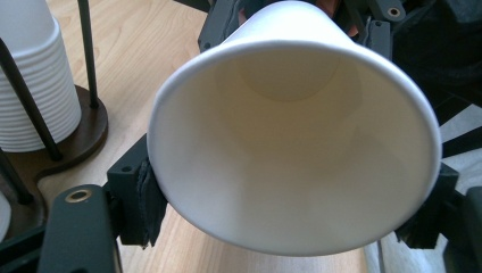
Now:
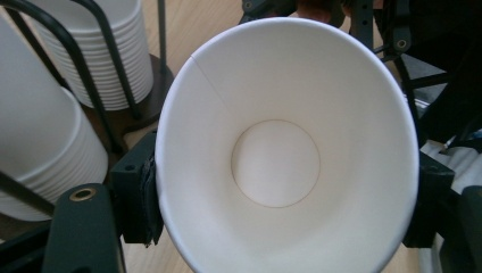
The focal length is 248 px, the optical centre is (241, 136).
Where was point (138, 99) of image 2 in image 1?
[58, 138]
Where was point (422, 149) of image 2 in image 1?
hidden
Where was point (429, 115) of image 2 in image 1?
hidden
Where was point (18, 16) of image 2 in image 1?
out of view
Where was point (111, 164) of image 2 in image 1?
[15, 219]
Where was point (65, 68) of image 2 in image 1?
out of view
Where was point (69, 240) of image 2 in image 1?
on the gripper
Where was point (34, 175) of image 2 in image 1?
out of view
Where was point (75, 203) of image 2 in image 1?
on the gripper
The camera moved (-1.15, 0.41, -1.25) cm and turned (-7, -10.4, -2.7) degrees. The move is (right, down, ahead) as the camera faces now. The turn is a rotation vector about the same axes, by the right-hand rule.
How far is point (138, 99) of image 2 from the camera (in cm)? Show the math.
Match in image 1: (58, 138)
Lens distortion: small
With the camera's turn undone = (58, 138) rotated by (7, 10.4, 2.7) degrees = (120, 102)
Disparity in x = 120 − 138 = -18 px
Pixels from centre = 120 − 241 = -121 px
Depth = (focal length × move right − pixels from centre × move ahead) ÷ disparity = (248 × (-1.15) − (-121) × (-1.25)) ÷ (-18) = (-285.2 − 151.25) ÷ (-18) = -436.45 ÷ (-18) = 24.2 cm
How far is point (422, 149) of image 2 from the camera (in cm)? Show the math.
Match in image 1: hidden, so can't triangulate
Depth by eye ≈ 31.5 cm
